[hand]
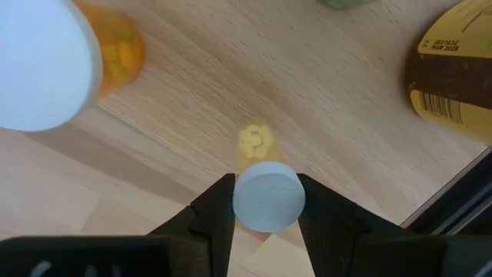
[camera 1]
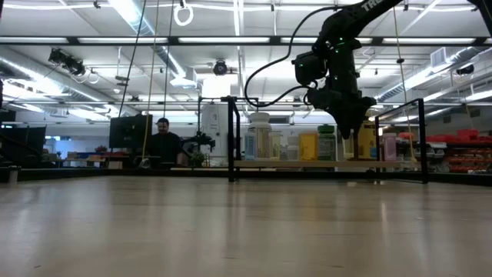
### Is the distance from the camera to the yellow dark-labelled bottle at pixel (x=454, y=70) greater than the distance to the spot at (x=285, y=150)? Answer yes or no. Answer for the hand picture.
no

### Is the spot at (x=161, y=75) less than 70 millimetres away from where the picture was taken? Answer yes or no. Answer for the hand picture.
no

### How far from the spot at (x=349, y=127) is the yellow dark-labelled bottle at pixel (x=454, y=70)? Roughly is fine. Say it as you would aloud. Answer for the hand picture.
sixty millimetres

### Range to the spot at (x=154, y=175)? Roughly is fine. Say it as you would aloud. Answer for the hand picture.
two hundred eleven millimetres

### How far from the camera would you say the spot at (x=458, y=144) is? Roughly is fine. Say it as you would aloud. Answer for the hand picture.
one hundred seventy-four millimetres

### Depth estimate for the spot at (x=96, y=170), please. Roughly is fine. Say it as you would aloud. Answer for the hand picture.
two hundred four millimetres

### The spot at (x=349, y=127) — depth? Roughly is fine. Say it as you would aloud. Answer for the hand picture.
one hundred sixty-two millimetres

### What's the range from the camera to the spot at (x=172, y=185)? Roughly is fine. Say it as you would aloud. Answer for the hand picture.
two hundred sixteen millimetres

